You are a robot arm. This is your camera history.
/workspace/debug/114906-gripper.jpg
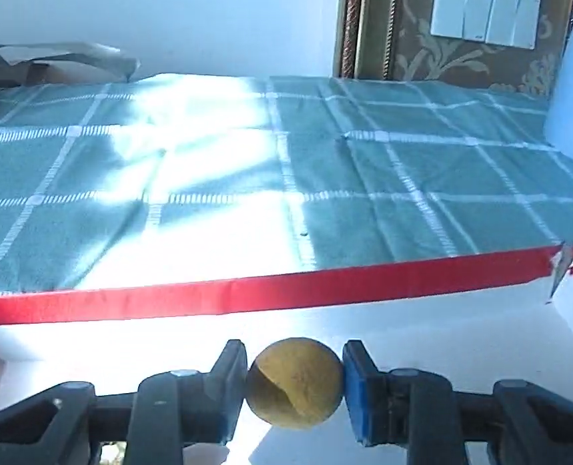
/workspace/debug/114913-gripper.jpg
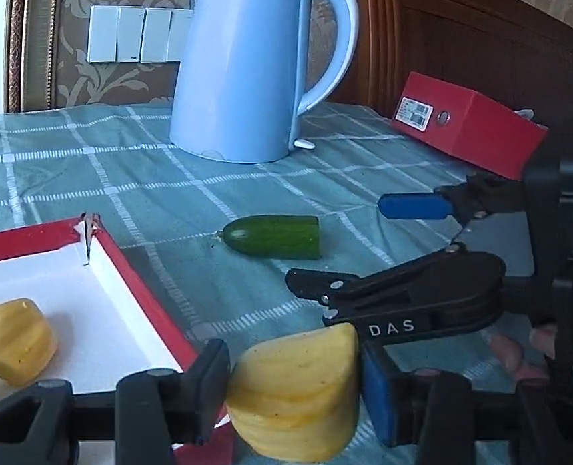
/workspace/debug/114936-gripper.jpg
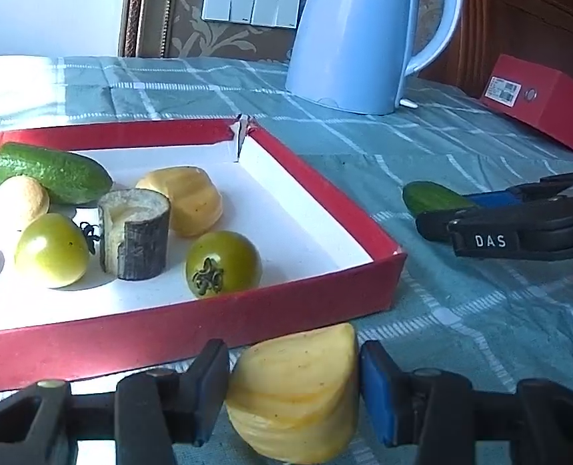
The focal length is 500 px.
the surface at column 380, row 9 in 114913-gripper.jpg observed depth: 0.906 m
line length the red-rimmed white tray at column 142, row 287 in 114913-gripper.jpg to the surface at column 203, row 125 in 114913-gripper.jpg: 0.318 m
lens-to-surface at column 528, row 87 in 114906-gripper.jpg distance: 0.690 m
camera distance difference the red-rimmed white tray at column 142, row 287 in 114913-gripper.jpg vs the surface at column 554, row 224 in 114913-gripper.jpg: 0.091 m
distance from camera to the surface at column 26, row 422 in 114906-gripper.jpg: 0.079 m
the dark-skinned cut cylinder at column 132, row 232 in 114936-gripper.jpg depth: 0.218 m
